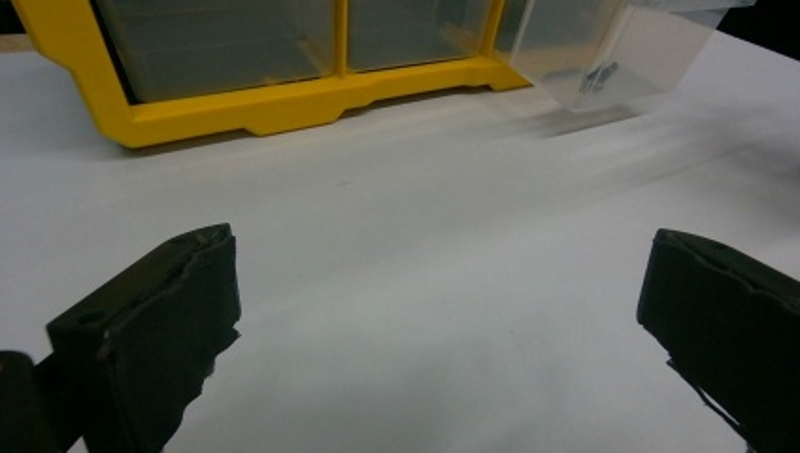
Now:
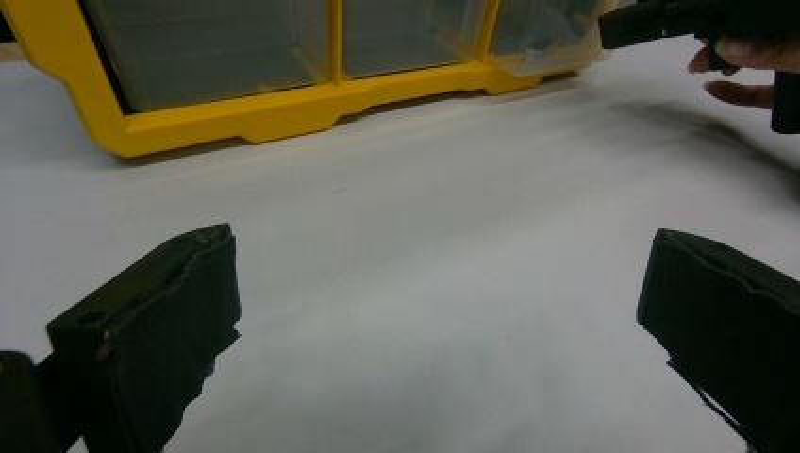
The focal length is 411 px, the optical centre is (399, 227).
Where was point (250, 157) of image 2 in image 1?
[254, 149]
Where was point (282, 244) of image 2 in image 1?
[286, 235]
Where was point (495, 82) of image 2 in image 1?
[500, 78]
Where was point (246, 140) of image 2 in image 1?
[250, 132]
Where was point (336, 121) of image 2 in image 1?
[340, 115]
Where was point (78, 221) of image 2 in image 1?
[84, 210]
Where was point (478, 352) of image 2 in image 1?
[480, 344]
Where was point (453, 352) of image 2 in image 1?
[456, 344]
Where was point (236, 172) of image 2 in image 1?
[241, 164]
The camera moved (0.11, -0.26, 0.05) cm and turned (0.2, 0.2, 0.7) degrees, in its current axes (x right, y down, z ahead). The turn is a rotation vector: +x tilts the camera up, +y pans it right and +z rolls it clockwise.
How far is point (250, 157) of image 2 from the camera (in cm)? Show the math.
Same point in image 1: (254, 149)
Lens distortion: small
With the camera's turn undone = (254, 149) rotated by (-0.2, -0.2, -0.7) degrees = (252, 152)
Disparity in y = 152 - 157 = -5 px, too small to triangulate
Depth by eye ~ 24.0 cm
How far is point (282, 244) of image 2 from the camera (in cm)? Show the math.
Same point in image 1: (286, 235)
Lens distortion: small
With the camera's turn undone = (286, 235) rotated by (-0.2, -0.2, -0.7) degrees = (285, 238)
Disparity in y = 238 - 244 = -6 px, too small to triangulate
Depth by eye ~ 19.4 cm
